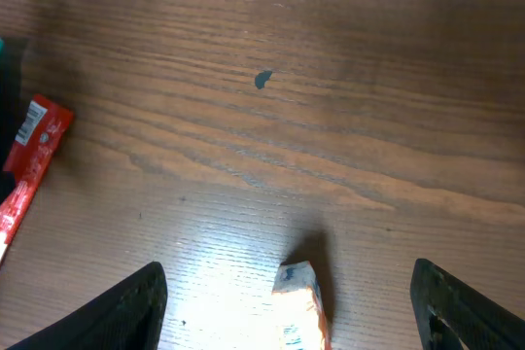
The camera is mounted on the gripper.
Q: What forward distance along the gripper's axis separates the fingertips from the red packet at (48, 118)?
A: ~17.0 centimeters
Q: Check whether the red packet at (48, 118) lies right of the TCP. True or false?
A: false
